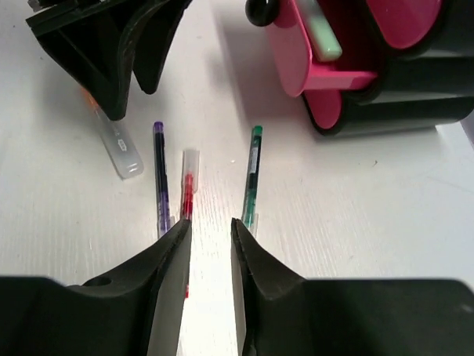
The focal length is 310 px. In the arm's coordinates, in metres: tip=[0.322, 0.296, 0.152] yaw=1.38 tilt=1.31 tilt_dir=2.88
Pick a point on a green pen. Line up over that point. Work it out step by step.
Green pen: at (253, 164)
Spot straight below the gripper: (177, 270)
Offset right in the picture ≈ 0.069 m
Offset up in the picture ≈ 0.108 m
Picture right, in the arm's axes = (cos(yaw), sin(yaw)) = (cos(1.38), sin(1.38)) = (0.190, 0.982)
Picture up, in the arm's axes = (-sin(yaw), cos(yaw)) = (-0.982, 0.190)
Move = offset right × picture right + offset up × picture up = 0.069 × (0.190, 0.982) + 0.108 × (-0.982, 0.190) = (-0.093, 0.088) m
New position = tip + move = (0.322, 0.296) + (-0.093, 0.088) = (0.229, 0.384) m
Length of the move = √((-0.093)² + 0.088²) = 0.128 m
Already lined up (within 0.02 m)? 0.128 ≥ 0.02, so no
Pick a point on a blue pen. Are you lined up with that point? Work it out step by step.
Blue pen: at (161, 176)
Spot straight below the gripper: (177, 270)
Offset right in the picture ≈ -0.021 m
Offset up in the picture ≈ 0.083 m
Picture right, in the arm's axes = (cos(yaw), sin(yaw)) = (cos(1.38), sin(1.38)) = (0.190, 0.982)
Picture up, in the arm's axes = (-sin(yaw), cos(yaw)) = (-0.982, 0.190)
Move = offset right × picture right + offset up × picture up = -0.021 × (0.190, 0.982) + 0.083 × (-0.982, 0.190) = (-0.085, -0.005) m
New position = tip + move = (0.322, 0.296) + (-0.085, -0.005) = (0.237, 0.291) m
Length of the move = √((-0.085)² + (-0.005)²) = 0.085 m
Lined up (within 0.02 m)? 0.085 ≥ 0.02, so no
